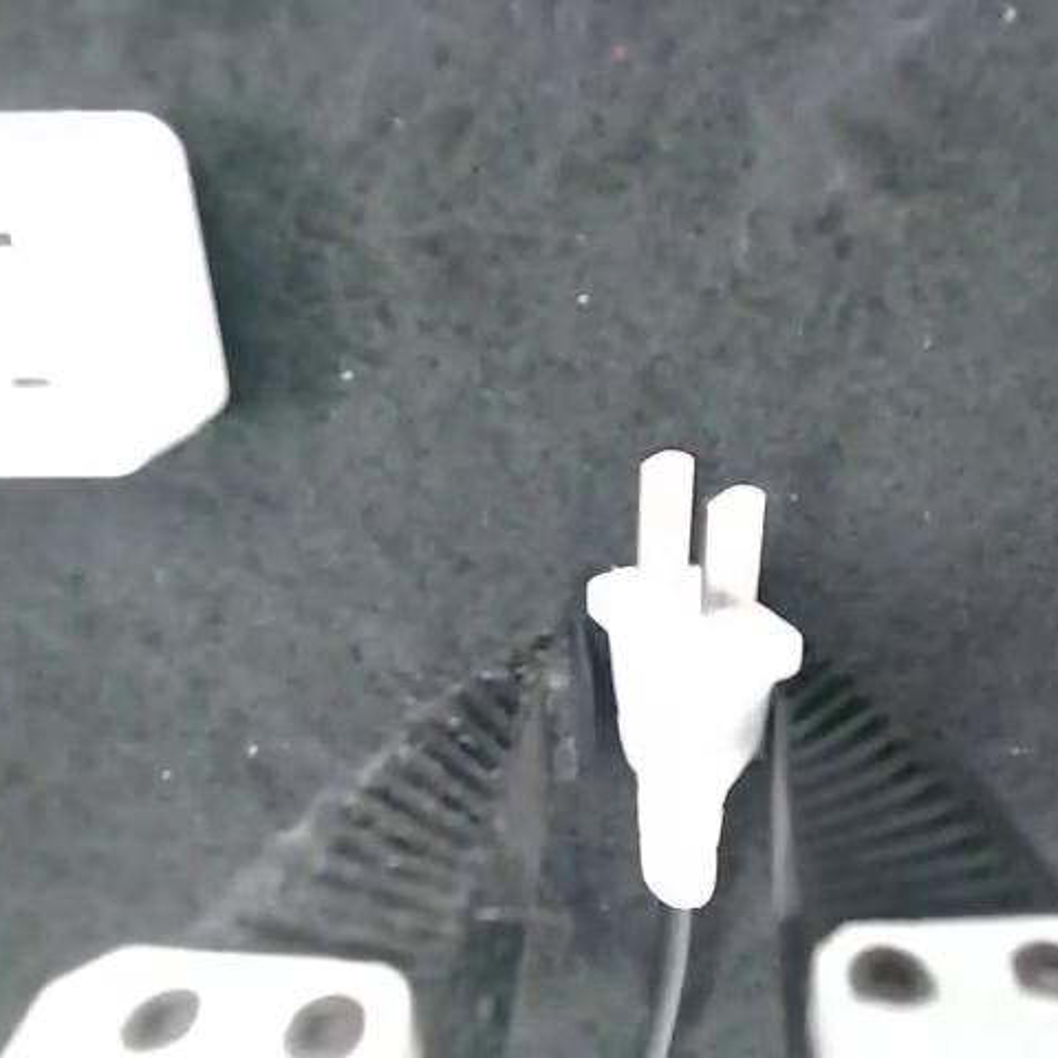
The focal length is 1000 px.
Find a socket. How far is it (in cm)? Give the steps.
Pixel: (87, 289)
Edge pixels: (102, 111), (102, 477)
Apparent size = 477 - 111 = 366 px
Physical size ≈ 3.1 cm
Distance from the camera = focal length * physical size / apparent size = 1000 * 3.1 / 366 = 8.5 cm
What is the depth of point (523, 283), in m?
0.101
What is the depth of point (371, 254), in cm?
10.0
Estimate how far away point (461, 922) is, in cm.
8.2
